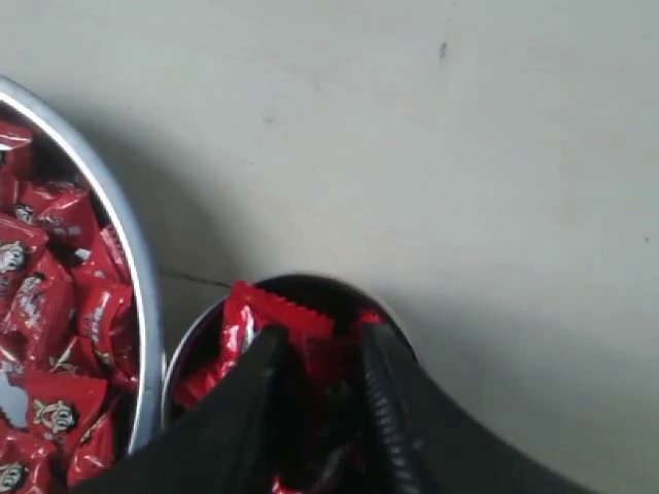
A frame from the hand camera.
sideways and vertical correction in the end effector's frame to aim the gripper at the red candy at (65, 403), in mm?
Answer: left by 90 and down by 48
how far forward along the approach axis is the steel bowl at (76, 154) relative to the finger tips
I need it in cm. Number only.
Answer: 7.5
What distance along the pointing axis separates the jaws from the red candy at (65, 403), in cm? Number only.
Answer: 4.5
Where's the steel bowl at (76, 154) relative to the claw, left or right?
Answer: left
